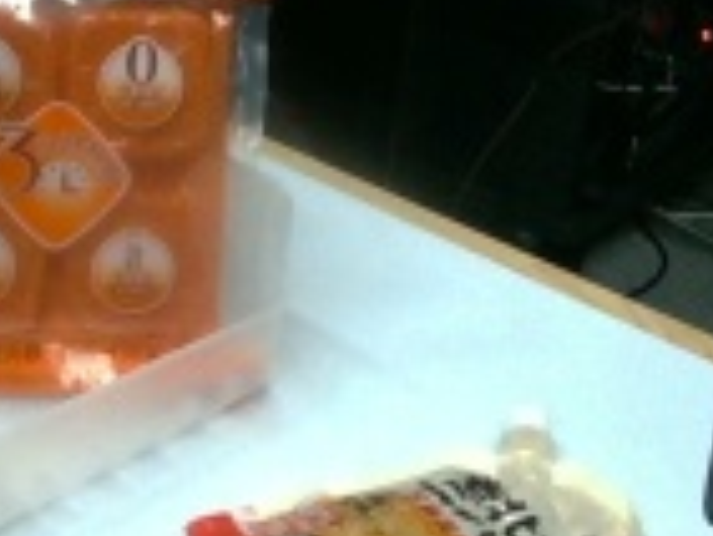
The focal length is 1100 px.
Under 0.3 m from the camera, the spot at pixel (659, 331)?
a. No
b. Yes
a. No
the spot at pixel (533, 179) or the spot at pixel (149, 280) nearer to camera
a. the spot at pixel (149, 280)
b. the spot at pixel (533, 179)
a. the spot at pixel (149, 280)
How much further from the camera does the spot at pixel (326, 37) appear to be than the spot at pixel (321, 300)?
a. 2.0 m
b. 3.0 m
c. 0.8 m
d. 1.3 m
d. 1.3 m
